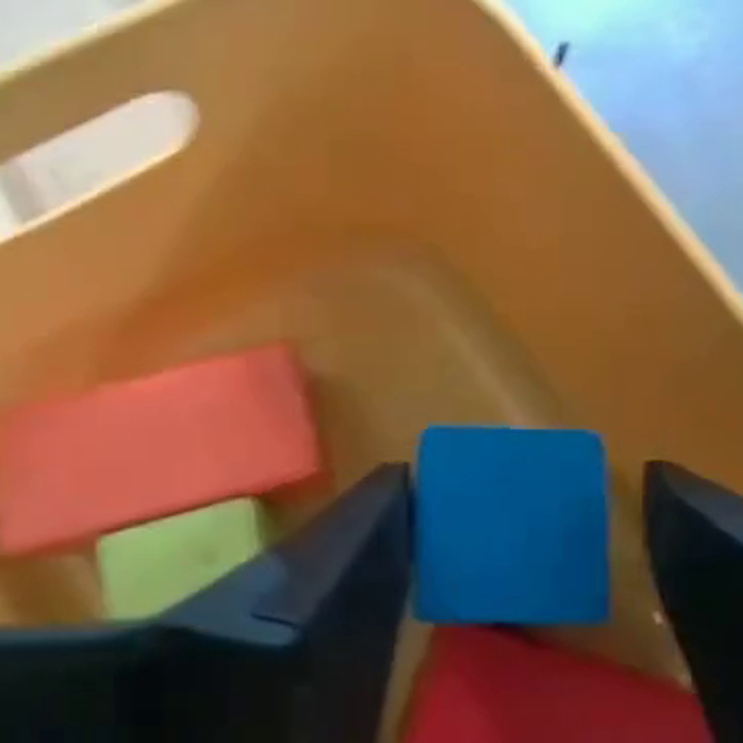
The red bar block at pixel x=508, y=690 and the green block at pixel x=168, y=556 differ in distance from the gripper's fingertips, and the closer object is the red bar block.
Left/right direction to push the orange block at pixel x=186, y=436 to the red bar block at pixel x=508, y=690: right.
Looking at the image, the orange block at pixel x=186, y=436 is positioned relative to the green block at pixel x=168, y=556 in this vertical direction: up.
